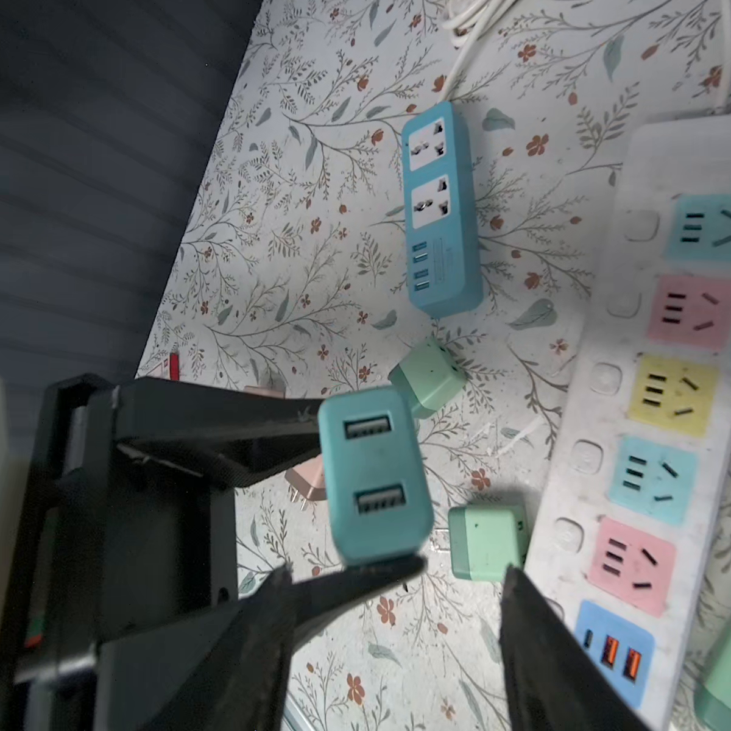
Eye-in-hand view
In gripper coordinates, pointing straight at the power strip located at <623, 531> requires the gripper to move down.
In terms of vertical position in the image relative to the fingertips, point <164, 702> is further down.
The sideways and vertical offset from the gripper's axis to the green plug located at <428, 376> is 3 cm to the right and 6 cm down.
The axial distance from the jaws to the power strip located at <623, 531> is 9 cm.
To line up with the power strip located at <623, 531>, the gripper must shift right.
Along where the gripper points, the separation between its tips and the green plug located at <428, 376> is 20 cm.
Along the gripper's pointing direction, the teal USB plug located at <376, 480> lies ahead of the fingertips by 2 cm.
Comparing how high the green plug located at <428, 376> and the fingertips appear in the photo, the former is higher.
